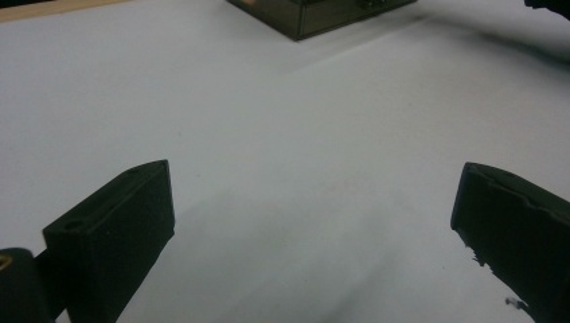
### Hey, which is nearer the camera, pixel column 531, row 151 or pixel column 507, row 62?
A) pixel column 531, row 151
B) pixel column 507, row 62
A

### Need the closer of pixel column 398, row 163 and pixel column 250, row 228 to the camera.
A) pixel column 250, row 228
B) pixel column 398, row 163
A

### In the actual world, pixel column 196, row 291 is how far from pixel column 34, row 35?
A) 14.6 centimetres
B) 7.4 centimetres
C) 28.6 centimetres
C

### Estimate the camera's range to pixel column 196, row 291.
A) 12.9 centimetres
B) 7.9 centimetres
A

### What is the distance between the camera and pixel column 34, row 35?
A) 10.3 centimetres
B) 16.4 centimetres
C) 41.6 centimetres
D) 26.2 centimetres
D

